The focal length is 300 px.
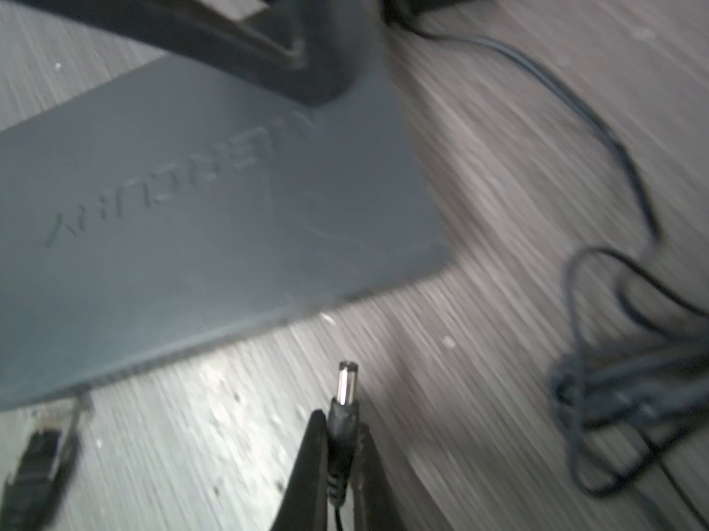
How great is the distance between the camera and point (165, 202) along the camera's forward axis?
0.105m

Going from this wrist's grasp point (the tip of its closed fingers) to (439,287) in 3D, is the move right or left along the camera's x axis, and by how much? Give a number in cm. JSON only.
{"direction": "right", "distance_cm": 3.0}

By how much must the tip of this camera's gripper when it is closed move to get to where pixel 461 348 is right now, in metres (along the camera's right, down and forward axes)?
(0.036, -0.025, 0.004)

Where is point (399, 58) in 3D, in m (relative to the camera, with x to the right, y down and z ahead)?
(0.019, -0.080, 0.124)

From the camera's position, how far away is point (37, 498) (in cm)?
10.8

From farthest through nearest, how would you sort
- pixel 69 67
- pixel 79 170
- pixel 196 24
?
pixel 69 67 > pixel 79 170 > pixel 196 24

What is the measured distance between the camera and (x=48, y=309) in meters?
0.104

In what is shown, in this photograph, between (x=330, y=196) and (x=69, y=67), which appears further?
(x=69, y=67)

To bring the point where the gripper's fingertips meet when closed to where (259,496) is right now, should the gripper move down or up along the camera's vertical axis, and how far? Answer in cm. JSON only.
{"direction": "down", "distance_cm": 2.2}

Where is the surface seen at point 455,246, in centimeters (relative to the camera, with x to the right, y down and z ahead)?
(3.6, -0.6, 10.5)

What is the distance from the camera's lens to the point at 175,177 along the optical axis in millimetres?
107

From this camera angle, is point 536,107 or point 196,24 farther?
point 536,107

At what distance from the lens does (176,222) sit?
102 millimetres

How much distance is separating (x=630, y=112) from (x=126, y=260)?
0.181 m

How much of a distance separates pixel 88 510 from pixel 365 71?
18.1 centimetres

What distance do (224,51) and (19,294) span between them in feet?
0.369

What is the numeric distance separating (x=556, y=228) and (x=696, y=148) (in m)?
0.050

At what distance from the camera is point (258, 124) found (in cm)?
10.4

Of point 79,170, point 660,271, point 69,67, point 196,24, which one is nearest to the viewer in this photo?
point 196,24

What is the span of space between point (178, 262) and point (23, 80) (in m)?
0.171

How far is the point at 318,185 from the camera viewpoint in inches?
3.73

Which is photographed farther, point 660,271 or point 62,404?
point 62,404

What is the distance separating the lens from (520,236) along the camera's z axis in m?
0.102

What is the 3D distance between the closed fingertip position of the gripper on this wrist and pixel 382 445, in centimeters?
1.1

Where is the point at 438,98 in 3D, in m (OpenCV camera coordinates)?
(0.033, -0.062, 0.117)

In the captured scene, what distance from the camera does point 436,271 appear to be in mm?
105
